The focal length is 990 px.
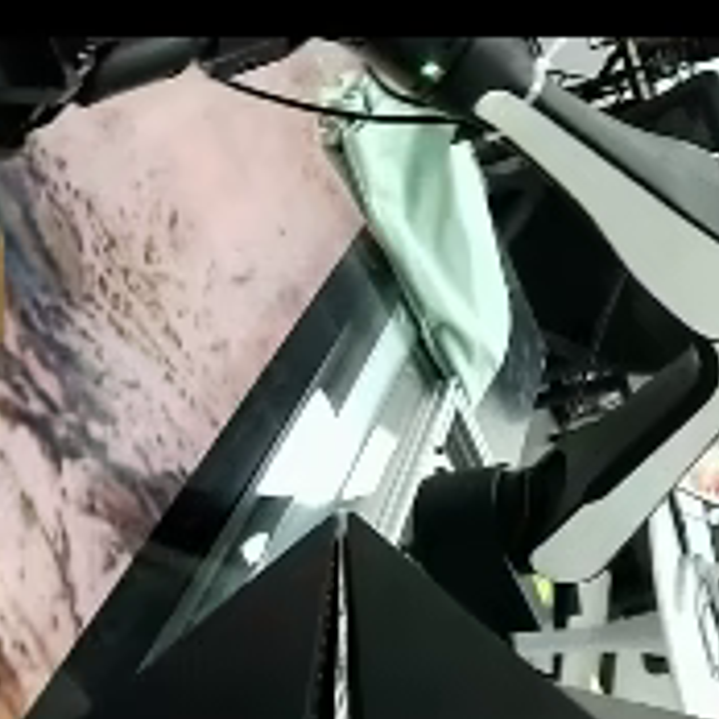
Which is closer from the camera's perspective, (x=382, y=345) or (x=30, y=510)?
(x=30, y=510)

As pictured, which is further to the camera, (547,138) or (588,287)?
(588,287)

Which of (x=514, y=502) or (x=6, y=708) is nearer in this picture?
(x=6, y=708)

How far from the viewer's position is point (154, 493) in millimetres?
552

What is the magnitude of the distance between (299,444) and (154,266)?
17.6cm

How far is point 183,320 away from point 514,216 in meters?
1.297

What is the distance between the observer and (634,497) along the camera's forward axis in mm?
690

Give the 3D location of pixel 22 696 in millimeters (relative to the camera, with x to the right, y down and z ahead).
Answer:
(-153, 153, 442)

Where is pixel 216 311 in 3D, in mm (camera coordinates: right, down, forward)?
(-93, -31, 645)

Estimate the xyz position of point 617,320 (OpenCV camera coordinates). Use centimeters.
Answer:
(46.4, -7.0, 180.2)

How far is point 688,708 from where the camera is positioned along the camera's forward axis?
5.178 feet

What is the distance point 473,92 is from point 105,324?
0.769 feet

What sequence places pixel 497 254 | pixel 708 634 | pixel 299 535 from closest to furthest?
pixel 299 535
pixel 497 254
pixel 708 634

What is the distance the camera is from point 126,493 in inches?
20.92

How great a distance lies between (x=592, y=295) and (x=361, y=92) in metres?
1.047

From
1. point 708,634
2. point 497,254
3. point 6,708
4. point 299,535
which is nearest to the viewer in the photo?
point 6,708

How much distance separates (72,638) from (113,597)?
1.46 inches

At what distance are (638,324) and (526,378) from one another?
66.6 cm

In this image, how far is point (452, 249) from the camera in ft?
3.058

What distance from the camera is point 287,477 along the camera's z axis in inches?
26.60

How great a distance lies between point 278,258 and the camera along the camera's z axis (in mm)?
729

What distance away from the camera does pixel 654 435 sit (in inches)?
25.78

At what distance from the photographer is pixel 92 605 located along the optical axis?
0.492 meters
